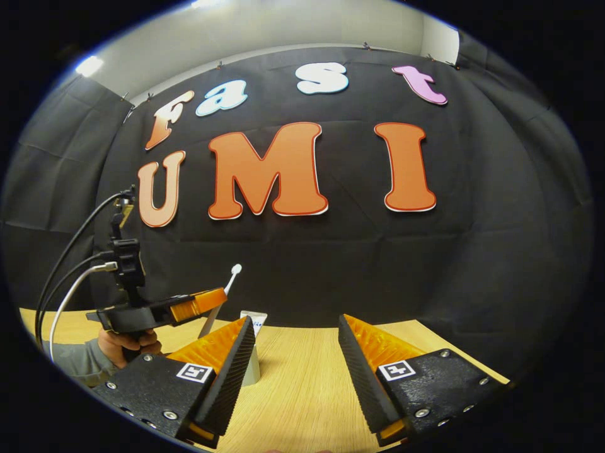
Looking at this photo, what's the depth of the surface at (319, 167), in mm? Approximately 556mm.
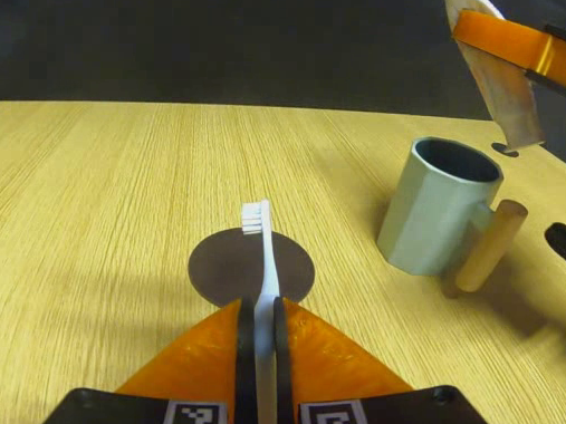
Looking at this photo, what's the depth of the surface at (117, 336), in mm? Approximately 192mm.
